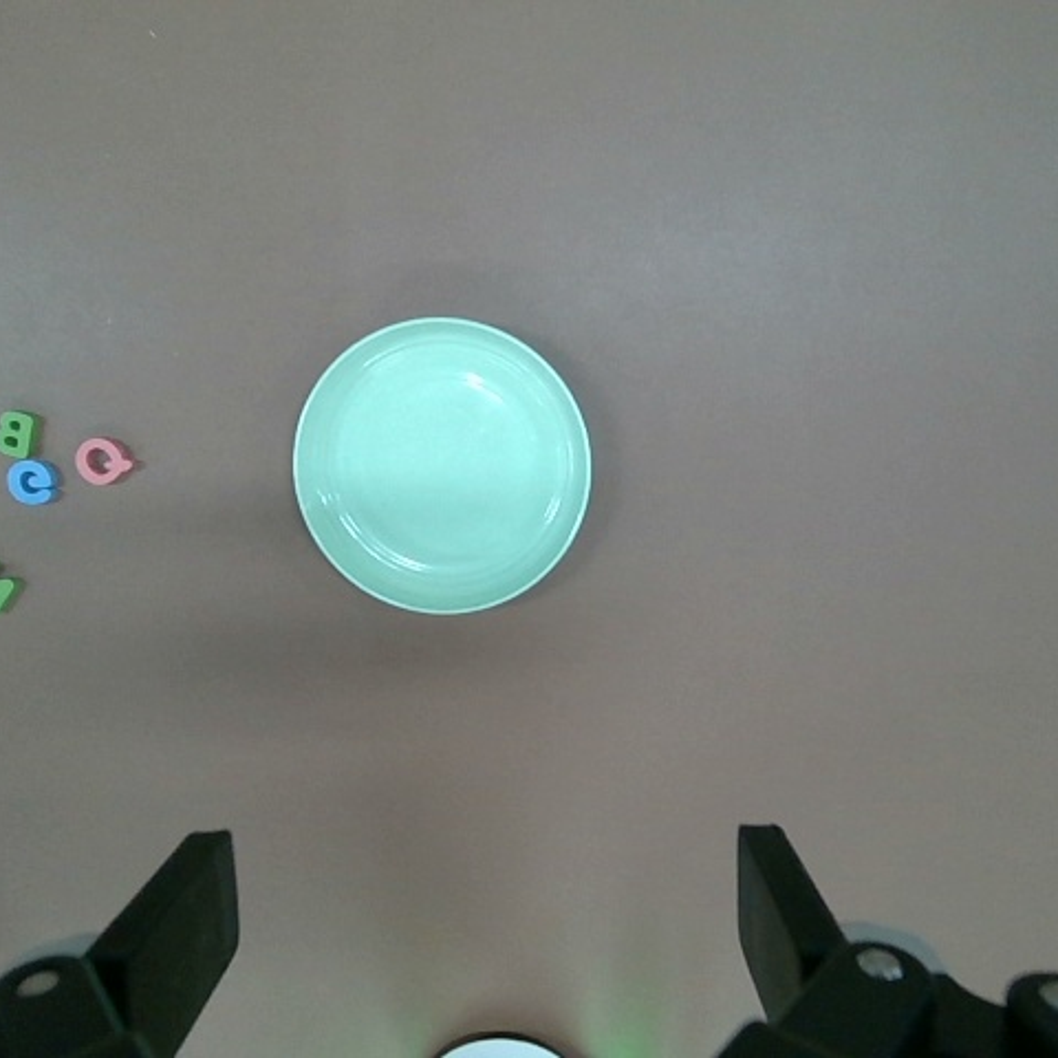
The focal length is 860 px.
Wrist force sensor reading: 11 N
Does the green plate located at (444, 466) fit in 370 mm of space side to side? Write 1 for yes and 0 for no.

1

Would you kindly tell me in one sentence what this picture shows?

The picture shows a mint-green plate and several small coloured letters on a grey-brown surface, seen from above with a gripper's dark fingers in view.

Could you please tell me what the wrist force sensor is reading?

The wrist force sensor is reading 11 N.

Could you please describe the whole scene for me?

A round mint-green plate sits on a plain grey-brown surface, with a few colourful letter-shaped pieces near the left edge. Two dark gripper fingers reach in from the bottom corners, and part of a pale, rounded object with a dark rim shows at the bottom edge.

